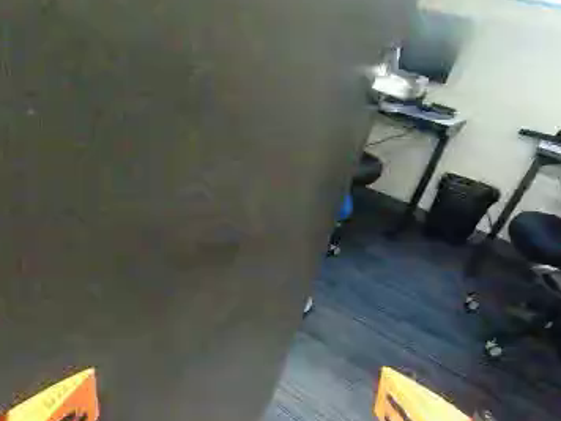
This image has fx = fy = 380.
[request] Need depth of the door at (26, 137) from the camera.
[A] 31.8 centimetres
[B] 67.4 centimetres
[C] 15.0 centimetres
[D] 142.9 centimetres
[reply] [C] 15.0 centimetres
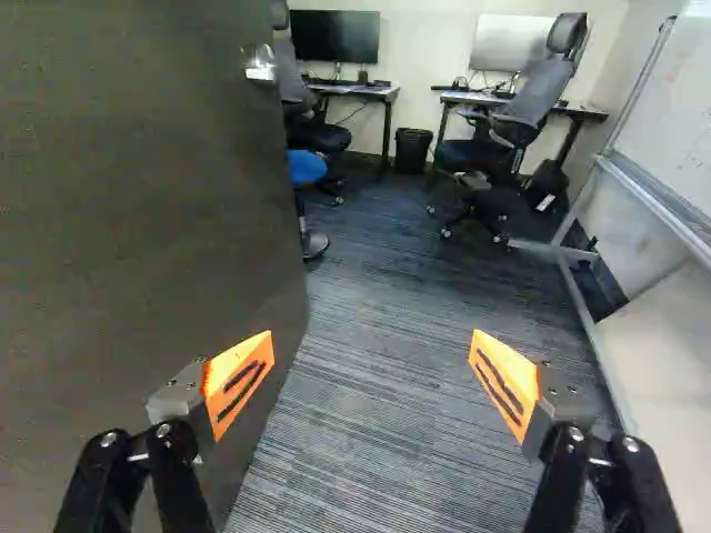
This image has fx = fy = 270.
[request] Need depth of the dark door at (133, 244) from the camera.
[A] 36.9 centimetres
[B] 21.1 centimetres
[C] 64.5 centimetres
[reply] [A] 36.9 centimetres
